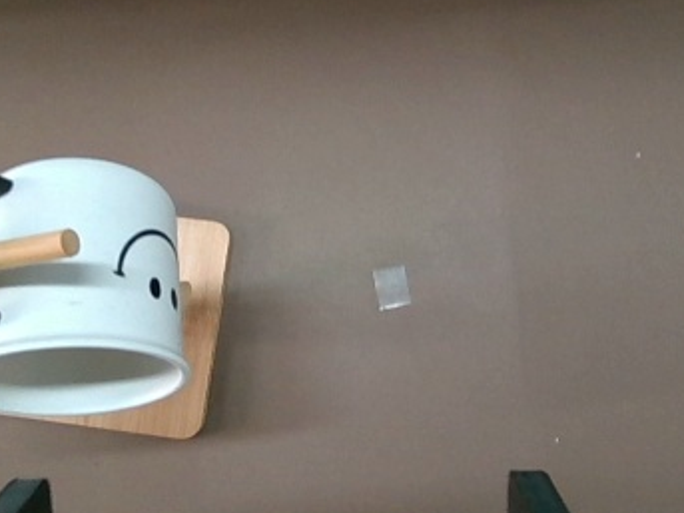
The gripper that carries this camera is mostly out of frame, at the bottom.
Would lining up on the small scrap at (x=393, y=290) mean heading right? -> Yes.
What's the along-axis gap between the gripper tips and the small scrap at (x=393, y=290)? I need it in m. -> 0.415 meters more.
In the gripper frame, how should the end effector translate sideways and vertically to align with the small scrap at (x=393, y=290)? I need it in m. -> It's 0.055 meters right and 0.042 meters down.
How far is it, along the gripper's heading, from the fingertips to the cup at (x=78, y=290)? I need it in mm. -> Still 132 millimeters.
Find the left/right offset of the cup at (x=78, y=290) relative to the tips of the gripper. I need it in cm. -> Best guess: 8.7 centimeters left.
